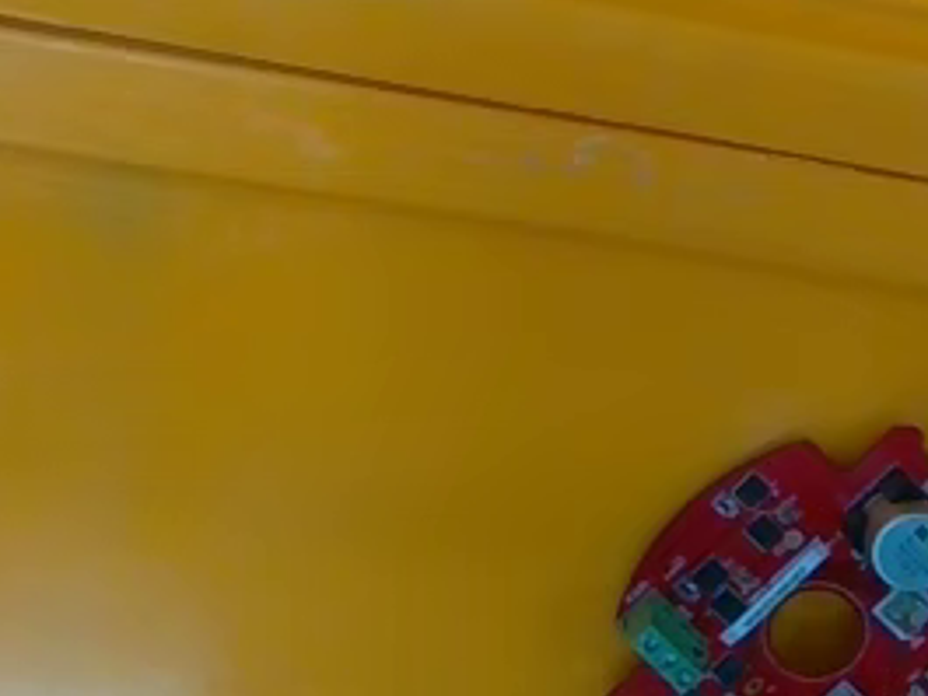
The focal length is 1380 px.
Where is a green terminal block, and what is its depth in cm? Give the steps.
Location: (667, 638)
Endpoints: (632, 605), (702, 675)
Apparent size = sqrt((702 - 632)**2 + (675 - 605)**2) = 99 px
Real size ~ 1.9 cm
Distance from the camera = focal length * real size / apparent size = 1380 * 1.9 / 99 = 26.5 cm
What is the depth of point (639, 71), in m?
0.18
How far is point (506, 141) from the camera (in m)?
0.18
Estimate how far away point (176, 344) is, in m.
0.26
